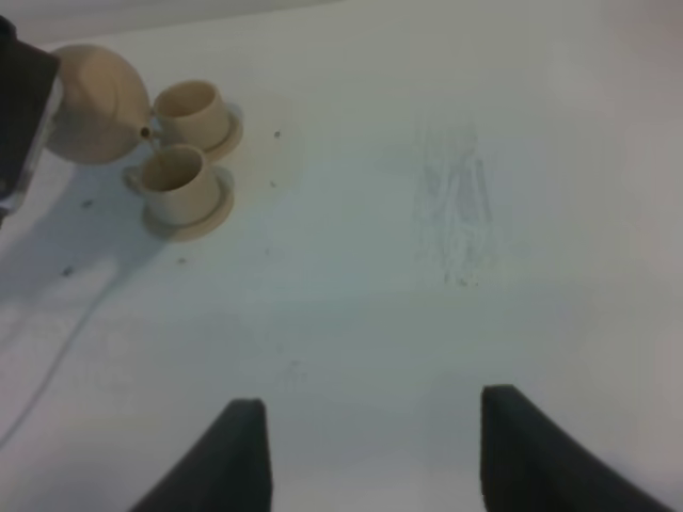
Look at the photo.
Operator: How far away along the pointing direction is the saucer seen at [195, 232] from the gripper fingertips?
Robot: ~39.4 cm
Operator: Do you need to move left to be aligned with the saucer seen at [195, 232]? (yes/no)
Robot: yes
